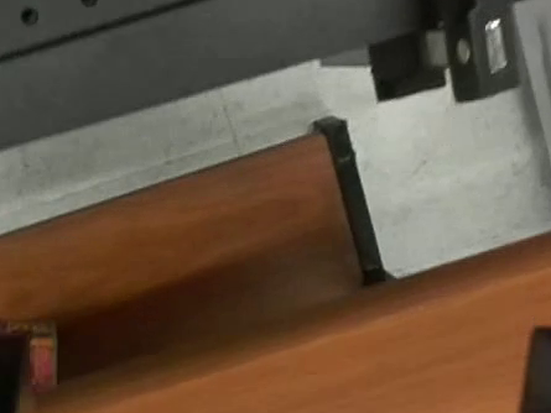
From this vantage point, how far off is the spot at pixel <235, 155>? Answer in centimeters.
115.2 centimeters
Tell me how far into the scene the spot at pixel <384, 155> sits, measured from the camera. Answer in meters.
1.180 meters
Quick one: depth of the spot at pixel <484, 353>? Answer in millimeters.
396 millimeters
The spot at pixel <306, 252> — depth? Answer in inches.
44.3 inches
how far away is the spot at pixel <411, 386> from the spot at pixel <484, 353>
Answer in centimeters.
3.3 centimeters
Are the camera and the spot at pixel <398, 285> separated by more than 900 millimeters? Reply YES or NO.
NO
